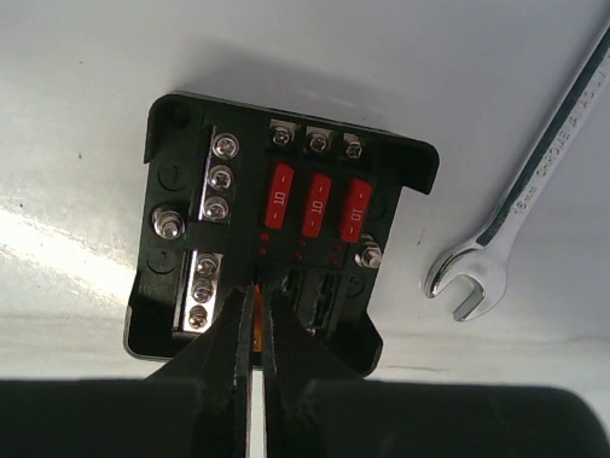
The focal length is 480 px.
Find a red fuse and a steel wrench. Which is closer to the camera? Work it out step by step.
Red fuse: at (358, 196), depth ≈ 14.8 cm
Steel wrench: at (478, 259), depth ≈ 19.2 cm
Compare the depths: 14.8 < 19.2
Closer to the camera: red fuse
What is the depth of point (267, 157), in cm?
14.5
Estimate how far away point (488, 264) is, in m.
0.193
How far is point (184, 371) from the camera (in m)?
0.081
